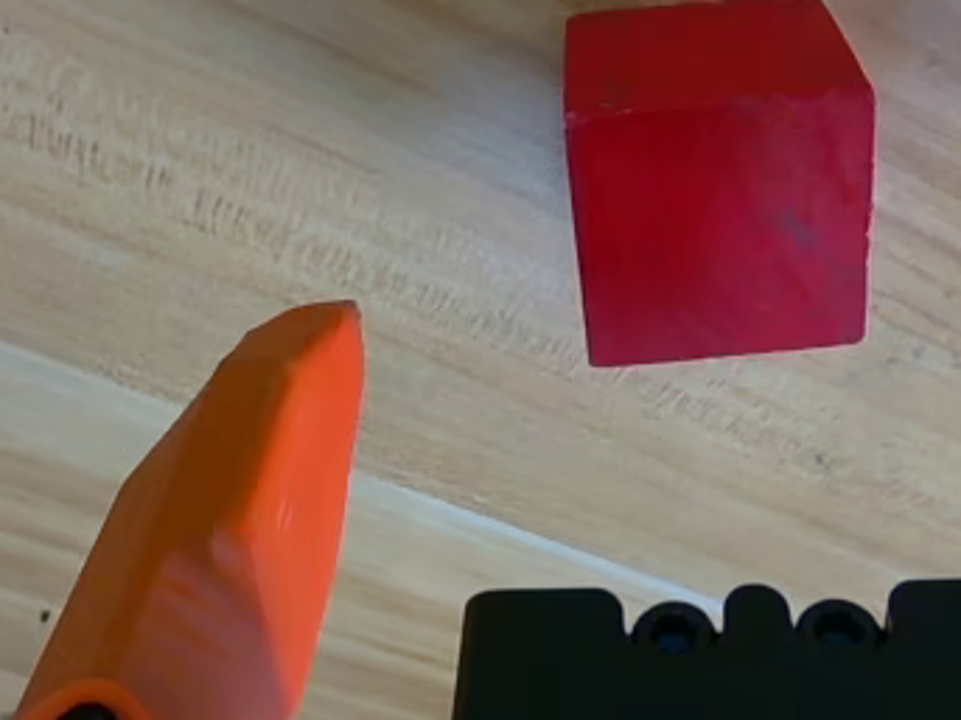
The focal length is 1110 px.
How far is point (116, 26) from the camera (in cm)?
17.2
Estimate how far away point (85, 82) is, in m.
0.177
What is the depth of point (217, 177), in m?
0.187
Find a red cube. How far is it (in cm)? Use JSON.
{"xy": [718, 116], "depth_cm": 14.0}
